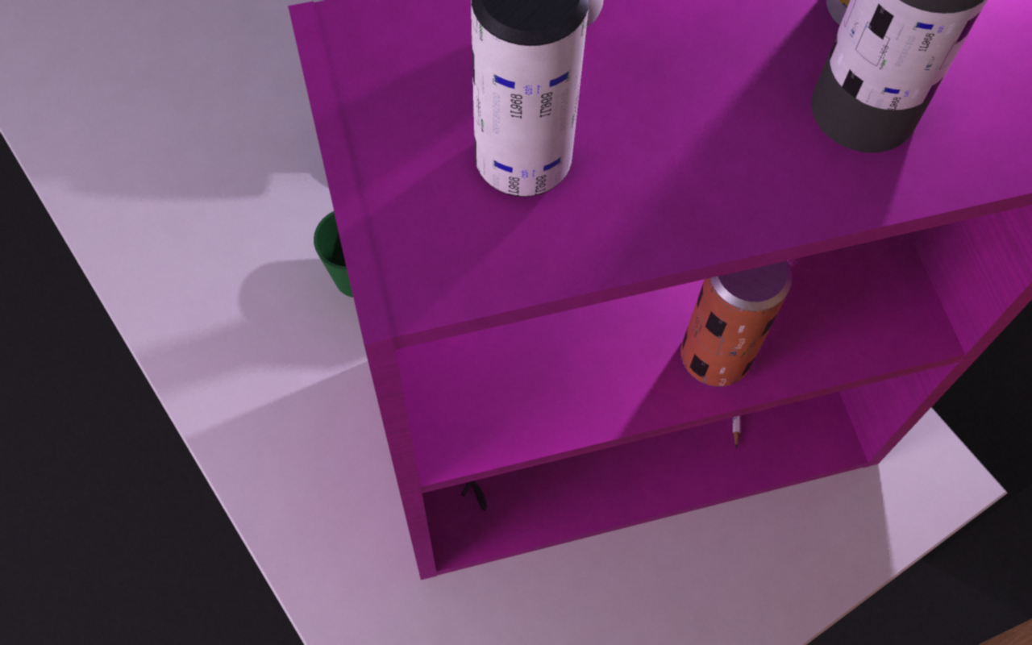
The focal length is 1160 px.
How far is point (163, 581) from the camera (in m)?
1.94
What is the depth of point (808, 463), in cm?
109.0
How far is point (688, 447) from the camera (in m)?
1.09
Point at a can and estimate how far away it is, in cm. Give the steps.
Pixel: (733, 322)
Edges: (697, 298), (767, 332)
Span in the image = sqrt((767 - 697)**2 + (332 - 298)**2) = 78 px
Physical span ~ 5.1 cm
Depth = focal length * physical span / span in the image = 1160 * 5.1 / 78 = 75.8 cm
